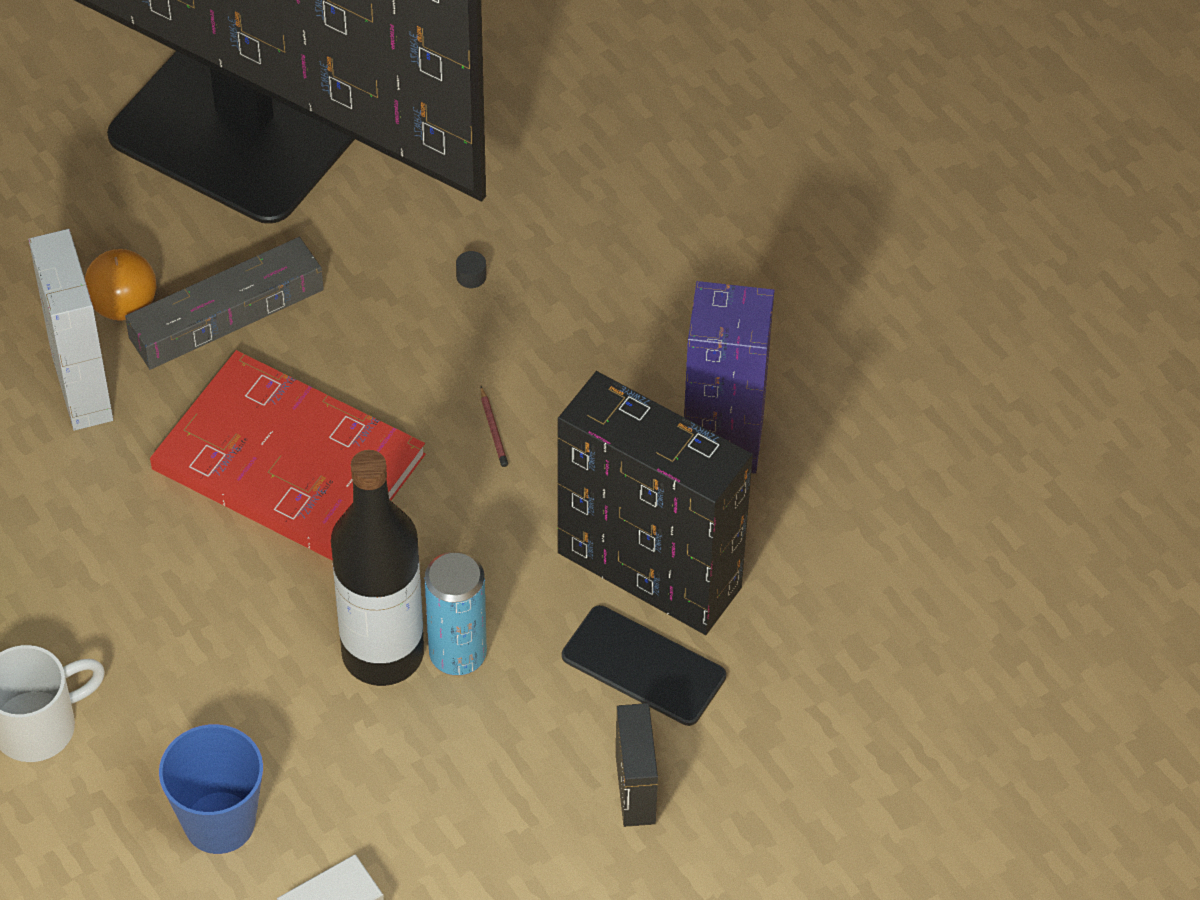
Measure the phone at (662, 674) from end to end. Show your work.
Real span ≈ 14.1 cm
Endpoints: (577, 630), (711, 700)
Span in the image = √((711 - 577)² + (700 - 630)²) = 151 px
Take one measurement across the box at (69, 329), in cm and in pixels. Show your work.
Real span ≈ 4.4 cm
Endpoints: (48, 334), (95, 324)
Span in the image = √((95 - 48)² + (334 - 324)²) = 48 px
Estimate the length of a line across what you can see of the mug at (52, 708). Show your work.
Real span ≈ 9.2 cm
Endpoints: (52, 654), (52, 755)
Span in the image = 755 - 654 = 101 px
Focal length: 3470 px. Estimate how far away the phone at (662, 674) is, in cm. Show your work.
Distance = focal length × real span / span in the image = 3470 × 14.1 / 151 = 324.0 cm
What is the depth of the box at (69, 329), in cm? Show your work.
Distance = focal length × real span / span in the image = 3470 × 4.4 / 48 = 318.1 cm
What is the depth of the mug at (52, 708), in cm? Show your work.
Distance = focal length × real span / span in the image = 3470 × 9.2 / 101 = 316.1 cm
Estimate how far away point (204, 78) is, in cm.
356.3
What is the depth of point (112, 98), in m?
3.559
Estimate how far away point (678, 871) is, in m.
3.058
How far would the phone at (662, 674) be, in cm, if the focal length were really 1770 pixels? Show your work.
Distance = focal length × real span / span in the image = 1770 × 14.1 / 151 = 165.3 cm
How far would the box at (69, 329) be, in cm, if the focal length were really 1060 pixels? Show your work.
Distance = focal length × real span / span in the image = 1060 × 4.4 / 48 = 97.2 cm
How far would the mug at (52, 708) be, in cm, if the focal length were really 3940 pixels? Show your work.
Distance = focal length × real span / span in the image = 3940 × 9.2 / 101 = 358.9 cm
